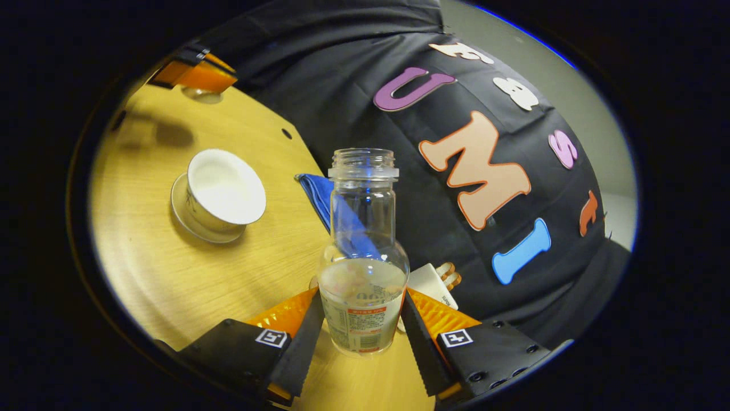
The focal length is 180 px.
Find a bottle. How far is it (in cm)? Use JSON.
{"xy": [363, 269], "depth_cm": 9.4}
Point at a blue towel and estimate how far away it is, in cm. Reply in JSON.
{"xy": [356, 246], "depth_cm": 9.6}
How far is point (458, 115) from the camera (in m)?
0.526
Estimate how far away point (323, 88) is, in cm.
65.2
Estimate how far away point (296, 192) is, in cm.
42.4
